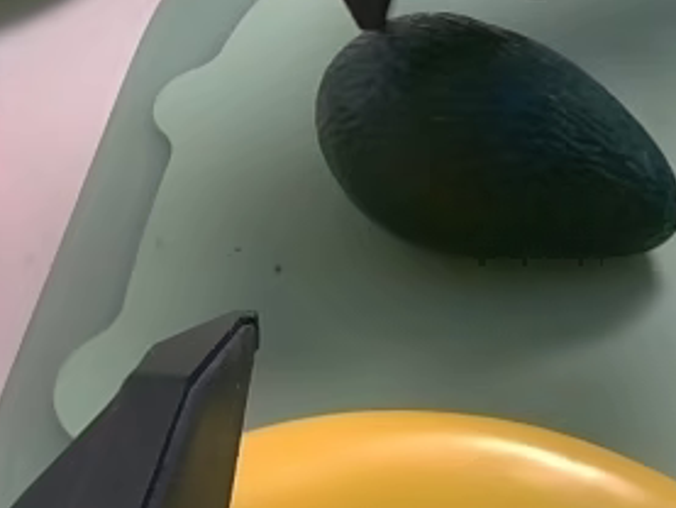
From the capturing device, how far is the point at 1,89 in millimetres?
310

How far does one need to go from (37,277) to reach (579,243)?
0.139 m

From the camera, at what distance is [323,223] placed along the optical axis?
10.39 inches

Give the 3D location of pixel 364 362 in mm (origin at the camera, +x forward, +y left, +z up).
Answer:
(235, -7, -27)

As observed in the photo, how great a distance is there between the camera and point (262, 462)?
17.8 cm

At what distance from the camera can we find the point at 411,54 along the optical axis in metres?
0.225

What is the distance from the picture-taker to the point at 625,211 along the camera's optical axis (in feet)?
0.739

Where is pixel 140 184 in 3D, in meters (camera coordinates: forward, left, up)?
(0.281, 0.055, 0.019)

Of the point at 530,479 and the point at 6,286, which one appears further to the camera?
the point at 6,286

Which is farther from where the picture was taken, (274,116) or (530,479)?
(274,116)

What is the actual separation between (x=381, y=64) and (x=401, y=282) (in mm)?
56

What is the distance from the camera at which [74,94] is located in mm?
307

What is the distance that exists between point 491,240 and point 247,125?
0.298 feet

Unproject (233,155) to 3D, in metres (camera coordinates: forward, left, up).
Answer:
(0.283, 0.029, 0.028)

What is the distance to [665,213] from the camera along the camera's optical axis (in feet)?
0.749

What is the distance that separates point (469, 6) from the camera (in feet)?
1.072

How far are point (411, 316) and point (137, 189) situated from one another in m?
0.089

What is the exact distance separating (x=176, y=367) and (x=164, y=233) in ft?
0.526

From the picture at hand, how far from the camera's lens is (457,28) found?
0.753 ft

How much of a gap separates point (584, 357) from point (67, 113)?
17.1 centimetres
